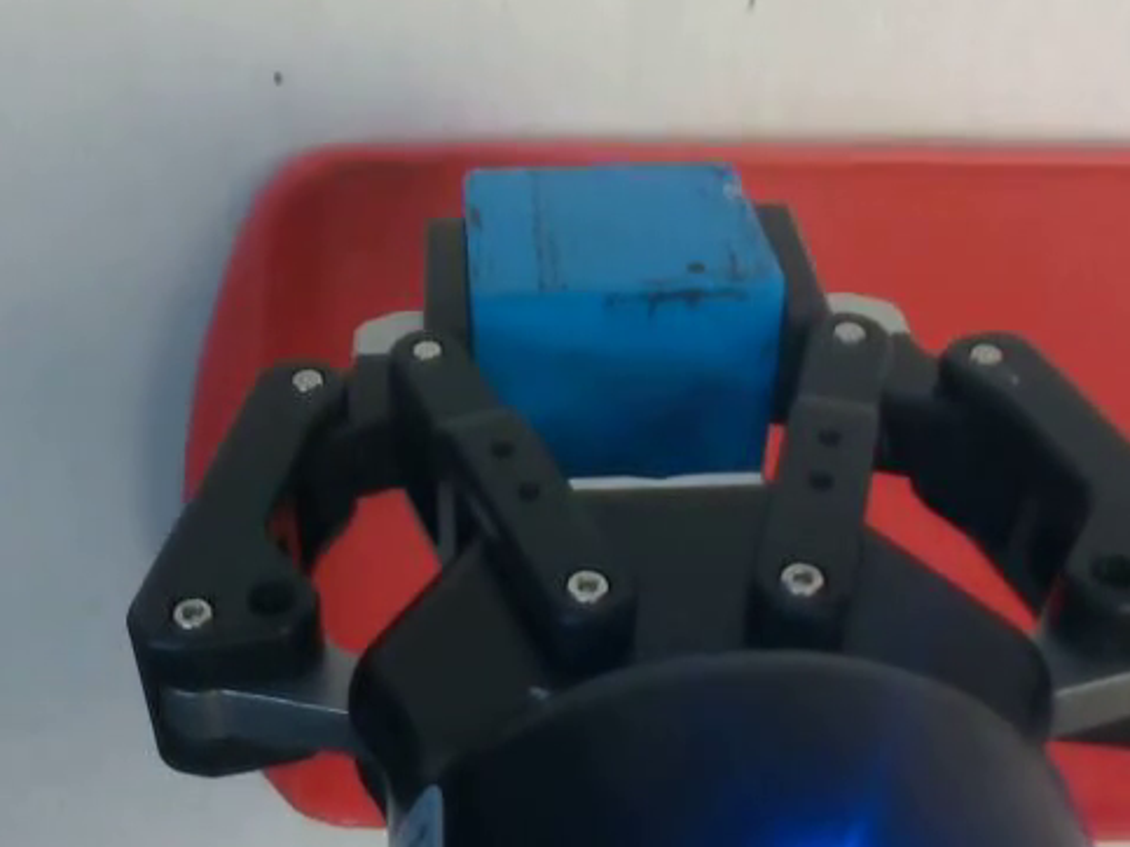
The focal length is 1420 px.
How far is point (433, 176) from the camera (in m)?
0.358
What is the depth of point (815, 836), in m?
0.105
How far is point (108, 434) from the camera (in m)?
0.415
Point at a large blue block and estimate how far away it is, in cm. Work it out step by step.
Location: (604, 338)
Endpoints: (474, 325), (780, 318)
Apparent span = sqrt((780 - 474)^2 + (325 - 318)^2) = 306 px
Actual span ≈ 4.0 cm
Depth = focal length * actual span / apparent span = 1420 * 4.0 / 306 = 18.6 cm
